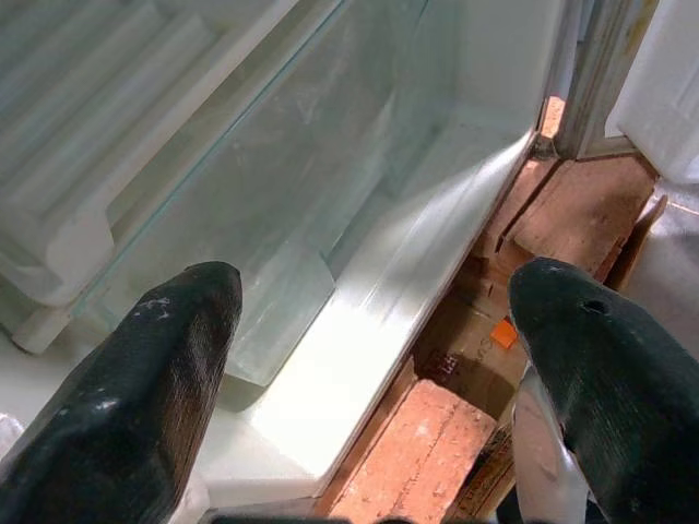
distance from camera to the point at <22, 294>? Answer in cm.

19.2 centimetres

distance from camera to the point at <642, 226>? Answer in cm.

57.8 centimetres

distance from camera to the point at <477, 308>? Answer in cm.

66.1 centimetres

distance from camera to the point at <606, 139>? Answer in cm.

44.6 centimetres

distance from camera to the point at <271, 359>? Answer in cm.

39.2 centimetres

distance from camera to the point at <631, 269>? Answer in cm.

57.7 centimetres

